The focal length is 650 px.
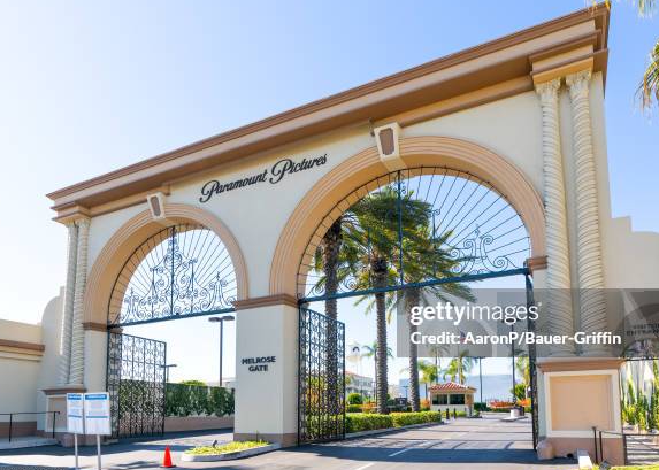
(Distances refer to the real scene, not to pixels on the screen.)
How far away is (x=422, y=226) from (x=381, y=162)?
10.9 meters

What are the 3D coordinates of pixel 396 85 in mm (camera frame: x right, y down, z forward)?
(1652, -3702, 16189)

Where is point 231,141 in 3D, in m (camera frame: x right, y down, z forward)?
(-2.84, -2.70, 18.99)

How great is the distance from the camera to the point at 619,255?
519 inches

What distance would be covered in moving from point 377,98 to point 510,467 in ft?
30.0

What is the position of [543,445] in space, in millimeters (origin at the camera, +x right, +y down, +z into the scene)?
(4115, 4049, 12509)

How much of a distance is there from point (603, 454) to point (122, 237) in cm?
1591

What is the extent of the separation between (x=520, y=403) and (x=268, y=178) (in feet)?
145

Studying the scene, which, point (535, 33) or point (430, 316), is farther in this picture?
point (430, 316)

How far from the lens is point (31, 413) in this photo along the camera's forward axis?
21.5m

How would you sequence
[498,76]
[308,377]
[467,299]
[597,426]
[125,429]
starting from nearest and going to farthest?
[597,426]
[498,76]
[308,377]
[125,429]
[467,299]

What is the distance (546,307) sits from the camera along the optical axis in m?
13.2

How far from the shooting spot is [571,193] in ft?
44.7

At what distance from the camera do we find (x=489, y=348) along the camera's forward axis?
1028 inches

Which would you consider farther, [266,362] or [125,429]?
[125,429]

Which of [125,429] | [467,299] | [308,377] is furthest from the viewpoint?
[467,299]

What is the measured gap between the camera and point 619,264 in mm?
13140

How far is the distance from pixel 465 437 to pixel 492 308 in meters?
6.63

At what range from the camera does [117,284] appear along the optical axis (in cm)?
2261

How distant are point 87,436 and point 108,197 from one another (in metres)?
7.80

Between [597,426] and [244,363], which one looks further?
[244,363]

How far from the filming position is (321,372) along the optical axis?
18.5 metres

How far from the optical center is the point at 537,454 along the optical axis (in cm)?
1275
